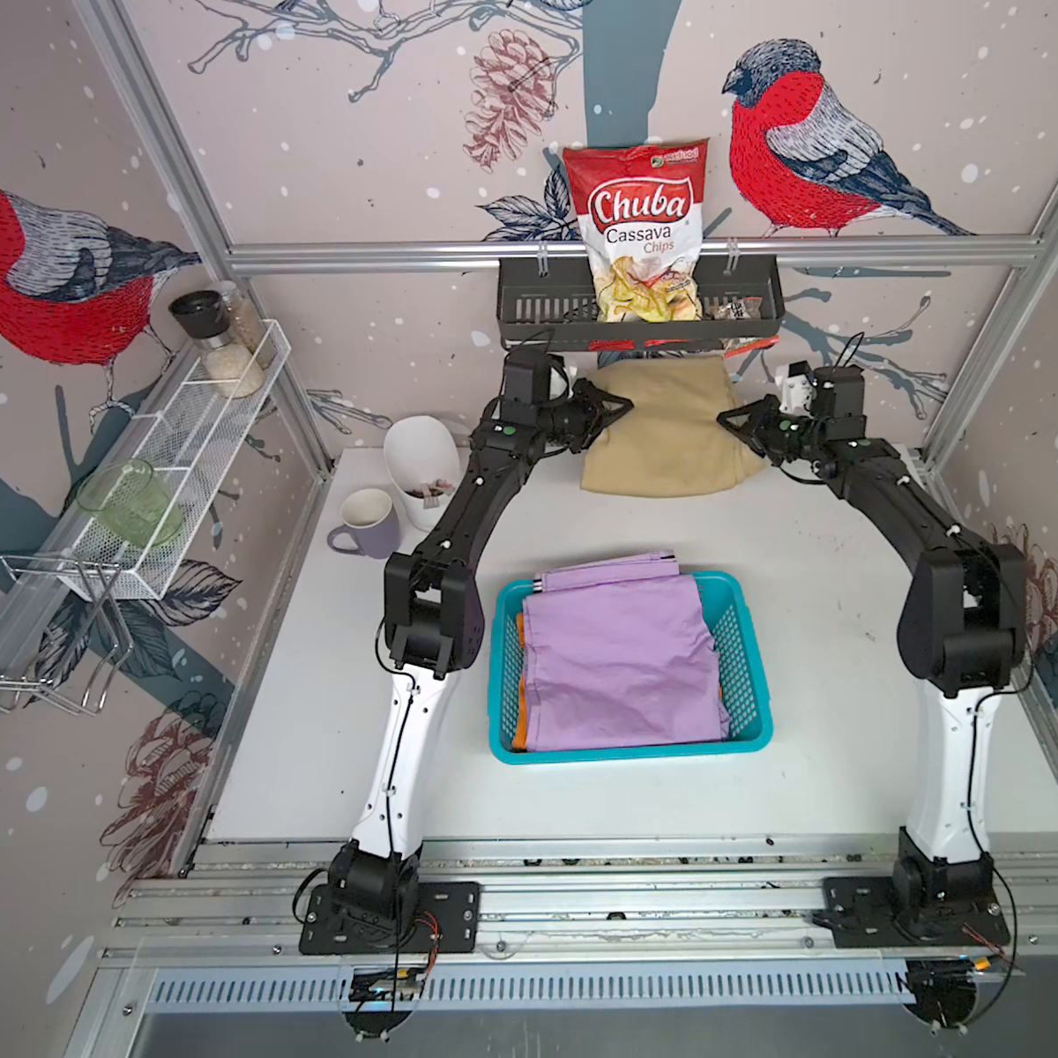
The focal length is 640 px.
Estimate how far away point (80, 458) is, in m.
0.725
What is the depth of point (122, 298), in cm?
78.5
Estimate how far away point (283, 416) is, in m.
1.152
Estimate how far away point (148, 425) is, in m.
0.772
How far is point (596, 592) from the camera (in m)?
0.894
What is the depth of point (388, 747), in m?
0.671
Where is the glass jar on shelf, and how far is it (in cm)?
(237, 368), 84.2 cm
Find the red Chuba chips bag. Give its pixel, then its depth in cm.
(640, 204), 81.4 cm
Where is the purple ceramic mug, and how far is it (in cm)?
(368, 515), 106.8 cm
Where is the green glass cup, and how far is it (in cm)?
(130, 493), 70.0 cm
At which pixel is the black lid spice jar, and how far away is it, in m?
(206, 316), 0.798 m
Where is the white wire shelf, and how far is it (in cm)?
(133, 534), 68.3 cm
